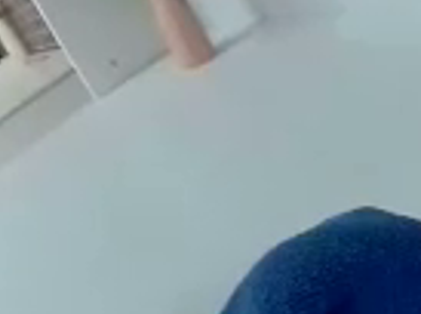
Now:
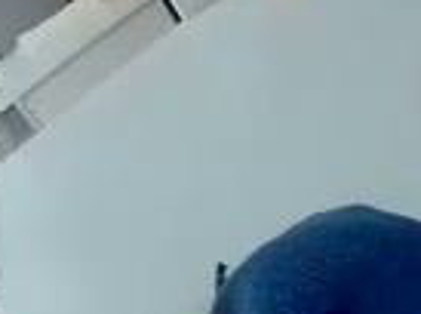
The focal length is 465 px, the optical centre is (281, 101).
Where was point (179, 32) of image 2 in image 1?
[92, 109]
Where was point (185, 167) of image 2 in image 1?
[80, 248]
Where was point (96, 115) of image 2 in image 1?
[9, 192]
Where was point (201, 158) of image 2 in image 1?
[93, 240]
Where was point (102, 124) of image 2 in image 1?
[14, 202]
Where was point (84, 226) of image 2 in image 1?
out of view
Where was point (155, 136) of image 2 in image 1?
[58, 217]
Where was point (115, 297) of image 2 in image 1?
out of view
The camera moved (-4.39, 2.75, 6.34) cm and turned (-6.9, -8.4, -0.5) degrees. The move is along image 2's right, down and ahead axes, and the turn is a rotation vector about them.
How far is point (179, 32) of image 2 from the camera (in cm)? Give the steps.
Same point in image 1: (92, 109)
Lens distortion: too large to triangulate
Depth by eye ≈ 65.8 cm
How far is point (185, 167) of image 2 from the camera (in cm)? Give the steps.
Same point in image 1: (80, 248)
Lens distortion: too large to triangulate
Depth by eye ≈ 33.2 cm
